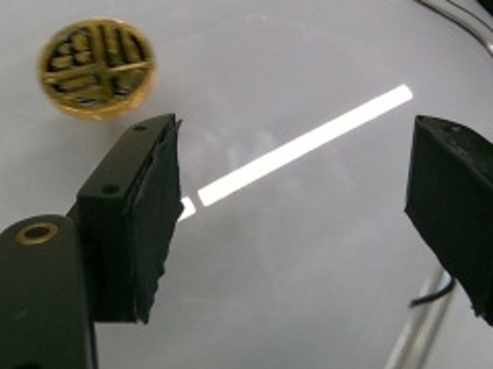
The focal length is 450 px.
1. Holding the camera still, in which sideways direction must the round gold knob be moved to be centred in the image?
right
2. To end up at the round gold knob, should the lid be nudged left or right?
left
3. To head to the round gold knob, should the lid move down or up in the image?
down
4. Is the round gold knob narrower than a width of 0.67 in? Reply YES or NO.
NO
